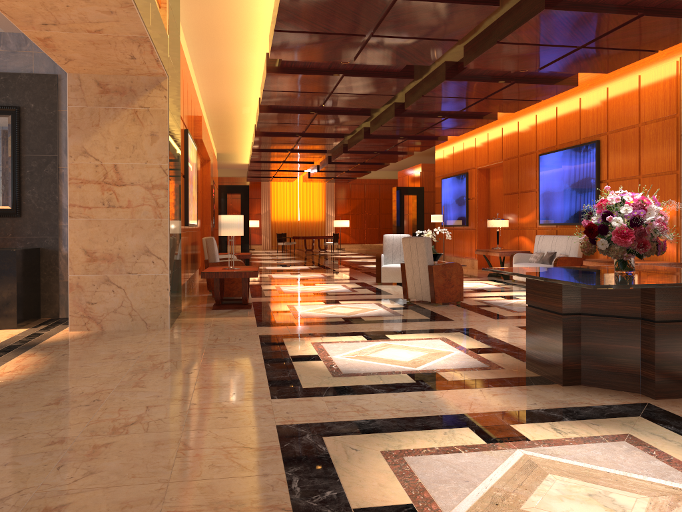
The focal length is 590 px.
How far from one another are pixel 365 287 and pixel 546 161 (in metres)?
4.46

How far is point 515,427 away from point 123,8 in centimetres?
394

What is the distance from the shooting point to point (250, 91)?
13.3 m

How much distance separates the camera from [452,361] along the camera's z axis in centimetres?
480

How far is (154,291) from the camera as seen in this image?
6.40 meters

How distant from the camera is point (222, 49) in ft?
33.4

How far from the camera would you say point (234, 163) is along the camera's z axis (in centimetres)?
2799

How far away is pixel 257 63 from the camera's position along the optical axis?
36.2 feet

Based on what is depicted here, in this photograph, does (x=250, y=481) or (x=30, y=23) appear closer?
(x=250, y=481)

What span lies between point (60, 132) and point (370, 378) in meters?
5.23

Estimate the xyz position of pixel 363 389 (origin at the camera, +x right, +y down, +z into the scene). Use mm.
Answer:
(155, 1057, 3988)

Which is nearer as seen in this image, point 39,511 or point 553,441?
point 39,511

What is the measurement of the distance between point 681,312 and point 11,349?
17.8ft

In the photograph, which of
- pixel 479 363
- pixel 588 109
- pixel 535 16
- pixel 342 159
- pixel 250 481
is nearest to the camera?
pixel 250 481

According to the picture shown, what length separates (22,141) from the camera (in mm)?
7143

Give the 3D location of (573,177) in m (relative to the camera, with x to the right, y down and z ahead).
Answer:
(4.27, -1.00, 10.82)

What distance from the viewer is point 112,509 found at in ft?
7.50

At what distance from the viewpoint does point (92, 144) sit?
248 inches

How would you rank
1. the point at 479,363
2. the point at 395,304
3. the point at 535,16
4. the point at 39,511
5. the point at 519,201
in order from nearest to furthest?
the point at 39,511, the point at 479,363, the point at 535,16, the point at 395,304, the point at 519,201

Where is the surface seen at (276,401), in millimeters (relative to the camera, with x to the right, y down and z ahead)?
(-409, 1062, 3719)

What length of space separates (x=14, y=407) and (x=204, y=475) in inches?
67.8

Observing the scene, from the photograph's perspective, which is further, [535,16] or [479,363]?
[535,16]

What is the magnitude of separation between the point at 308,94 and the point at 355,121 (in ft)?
8.40
